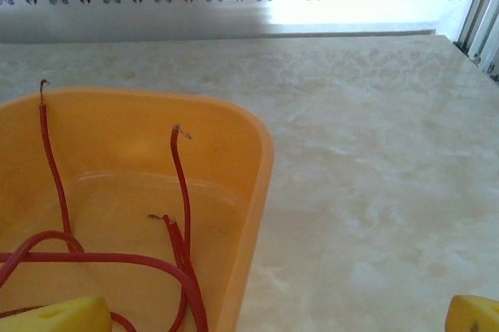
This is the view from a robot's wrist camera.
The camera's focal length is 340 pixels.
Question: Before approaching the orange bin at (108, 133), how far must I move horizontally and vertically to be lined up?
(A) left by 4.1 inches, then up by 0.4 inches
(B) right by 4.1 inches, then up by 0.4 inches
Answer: A

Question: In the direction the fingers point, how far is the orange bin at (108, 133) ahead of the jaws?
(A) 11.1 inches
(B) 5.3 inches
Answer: B

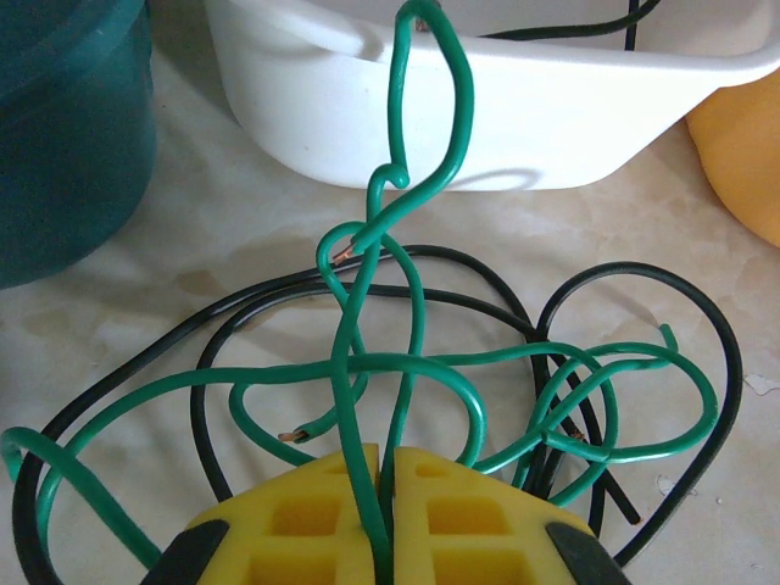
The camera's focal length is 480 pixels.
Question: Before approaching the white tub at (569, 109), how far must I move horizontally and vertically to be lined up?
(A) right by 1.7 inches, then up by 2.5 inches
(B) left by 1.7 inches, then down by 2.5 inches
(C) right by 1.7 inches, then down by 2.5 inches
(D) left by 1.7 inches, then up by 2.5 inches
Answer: A

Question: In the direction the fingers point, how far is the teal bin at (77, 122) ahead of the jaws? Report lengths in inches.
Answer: 0.7 inches

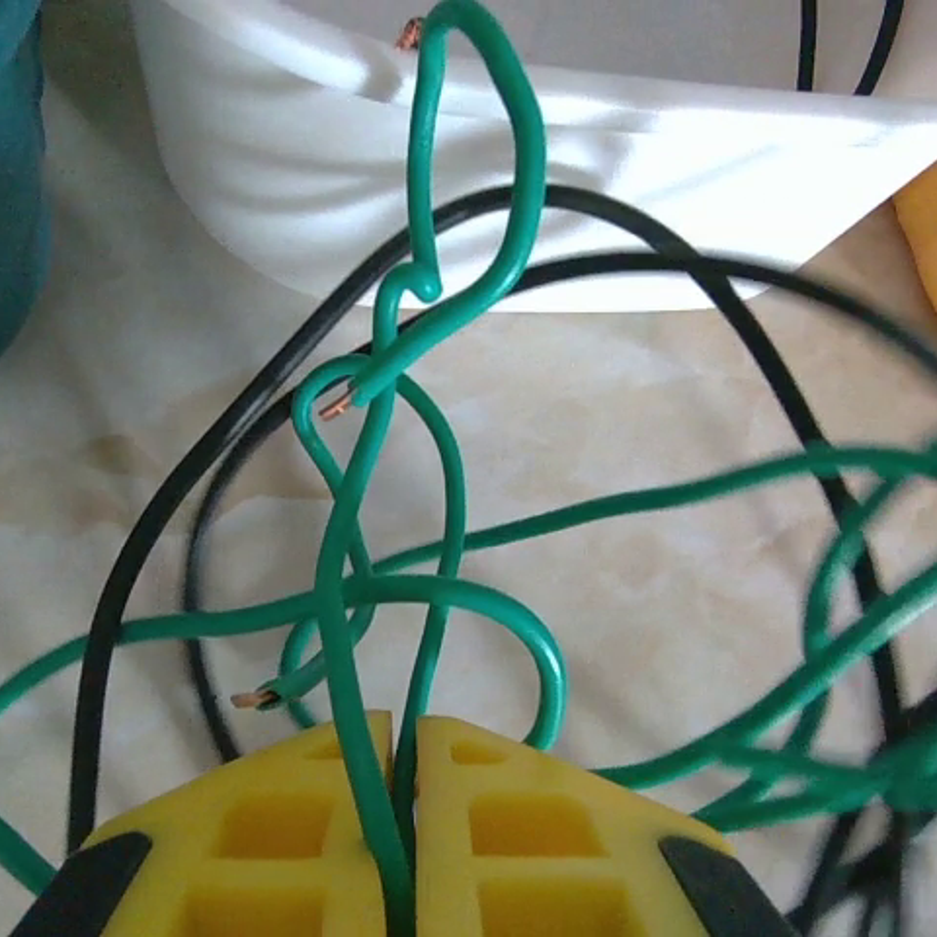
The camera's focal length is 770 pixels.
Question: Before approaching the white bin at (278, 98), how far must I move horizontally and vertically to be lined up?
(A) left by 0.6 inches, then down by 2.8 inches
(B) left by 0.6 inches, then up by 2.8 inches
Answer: B

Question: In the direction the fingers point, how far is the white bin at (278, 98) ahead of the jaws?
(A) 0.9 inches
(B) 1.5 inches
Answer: B

